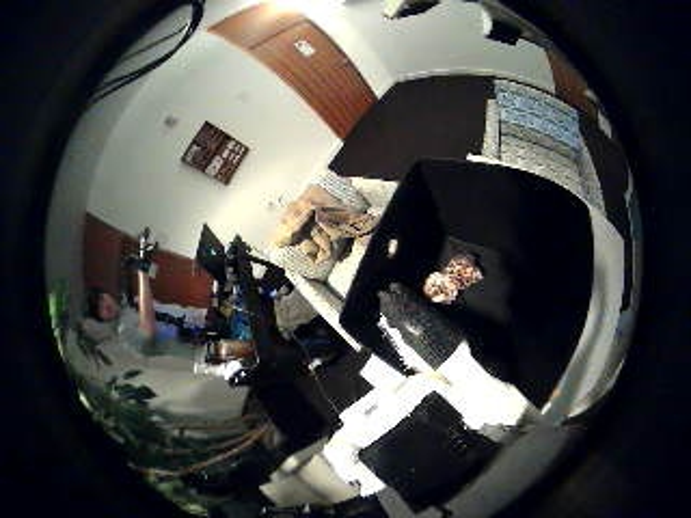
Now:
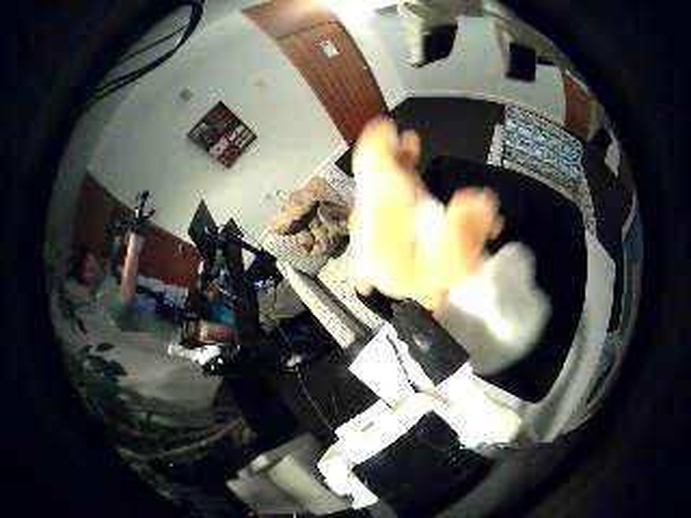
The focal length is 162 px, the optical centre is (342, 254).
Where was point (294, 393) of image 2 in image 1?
[319, 394]
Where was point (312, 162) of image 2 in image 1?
[309, 165]
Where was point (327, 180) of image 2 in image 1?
[322, 185]
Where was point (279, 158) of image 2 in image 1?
[275, 166]
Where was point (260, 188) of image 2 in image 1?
[260, 200]
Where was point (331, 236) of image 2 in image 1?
[334, 241]
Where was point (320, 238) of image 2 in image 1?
[323, 245]
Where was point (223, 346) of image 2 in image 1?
[244, 360]
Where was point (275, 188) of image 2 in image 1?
[276, 197]
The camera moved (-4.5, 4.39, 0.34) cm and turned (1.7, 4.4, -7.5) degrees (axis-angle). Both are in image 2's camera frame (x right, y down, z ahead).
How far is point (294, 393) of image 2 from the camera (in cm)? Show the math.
Match in image 1: (319, 394)
Lens distortion: too large to triangulate
Depth by eye ≈ 108.7 cm
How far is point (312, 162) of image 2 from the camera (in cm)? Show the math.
Match in image 1: (309, 165)
Lens distortion: too large to triangulate
Depth by eye ≈ 219.1 cm
